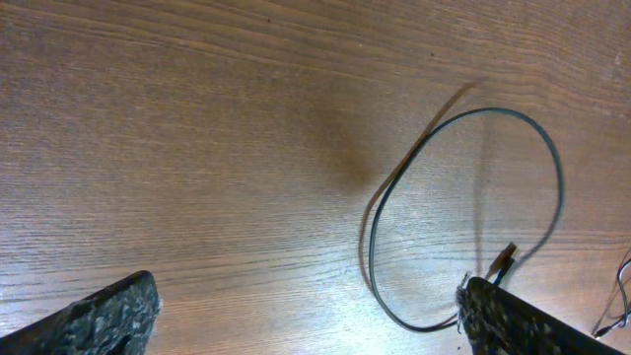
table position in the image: column 197, row 118
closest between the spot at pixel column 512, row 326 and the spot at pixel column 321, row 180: the spot at pixel column 512, row 326
